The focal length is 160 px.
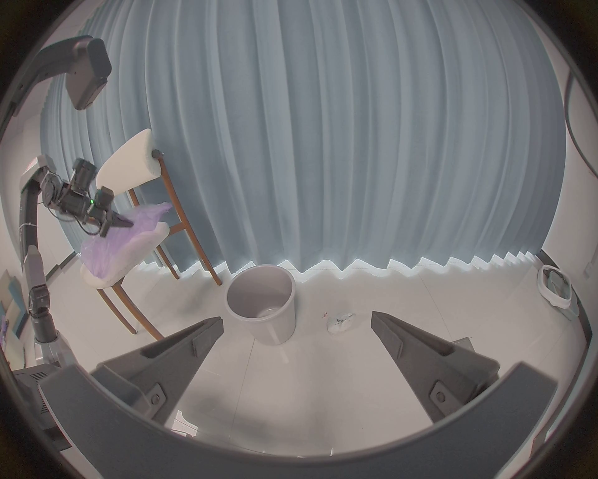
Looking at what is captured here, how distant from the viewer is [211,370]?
418 millimetres

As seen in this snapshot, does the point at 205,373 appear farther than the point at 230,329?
No

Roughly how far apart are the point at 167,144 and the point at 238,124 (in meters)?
0.354

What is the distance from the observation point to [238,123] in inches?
19.26

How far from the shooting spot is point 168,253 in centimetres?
77.3

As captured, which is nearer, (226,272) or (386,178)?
(386,178)

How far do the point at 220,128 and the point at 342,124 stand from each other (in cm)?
47.1

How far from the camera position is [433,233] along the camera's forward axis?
660mm

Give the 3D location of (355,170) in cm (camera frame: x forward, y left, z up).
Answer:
(56.1, -21.8, 26.2)

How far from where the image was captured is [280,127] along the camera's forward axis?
0.484 meters

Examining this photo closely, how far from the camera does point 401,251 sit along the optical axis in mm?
739

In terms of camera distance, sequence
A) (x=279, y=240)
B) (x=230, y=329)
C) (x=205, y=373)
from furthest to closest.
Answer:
(x=279, y=240), (x=230, y=329), (x=205, y=373)

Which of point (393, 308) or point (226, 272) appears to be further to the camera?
point (226, 272)

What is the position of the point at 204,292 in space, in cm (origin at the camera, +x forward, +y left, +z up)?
(72.1, 47.0, -26.4)

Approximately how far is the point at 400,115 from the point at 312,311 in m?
0.811

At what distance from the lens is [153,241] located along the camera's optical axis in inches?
19.14

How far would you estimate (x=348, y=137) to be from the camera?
0.492 meters

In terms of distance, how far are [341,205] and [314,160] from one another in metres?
0.218

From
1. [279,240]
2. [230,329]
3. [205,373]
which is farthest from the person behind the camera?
[279,240]

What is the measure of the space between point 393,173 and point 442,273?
664 millimetres

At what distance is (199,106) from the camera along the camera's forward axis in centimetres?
45.6

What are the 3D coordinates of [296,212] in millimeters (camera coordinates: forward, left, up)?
(669, 7, 113)

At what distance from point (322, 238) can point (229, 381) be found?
70.6cm
